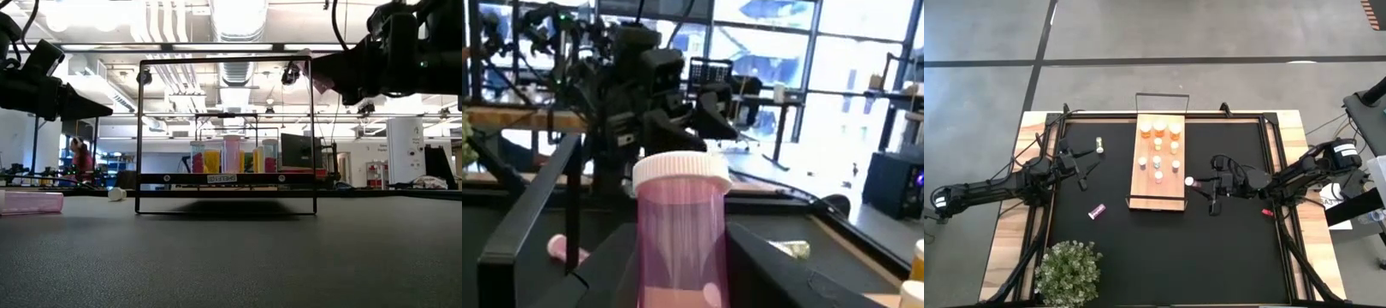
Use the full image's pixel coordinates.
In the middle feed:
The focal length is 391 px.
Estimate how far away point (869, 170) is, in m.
2.98
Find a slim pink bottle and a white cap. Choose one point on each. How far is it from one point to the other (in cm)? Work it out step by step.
Slim pink bottle: pixel (682, 288), depth ~ 9.0 cm
White cap: pixel (682, 171), depth ~ 9.7 cm
Offset in the image plane ~ 2.7 cm
Depth offset = 9.7 - 9.0 = 0.7 cm
Distance = sqrt(offset in the image plane**2 + depth offset**2) = sqrt(2.7**2 + 0.7**2) = 2.8 cm
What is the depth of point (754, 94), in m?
3.74
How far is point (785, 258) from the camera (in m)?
0.08
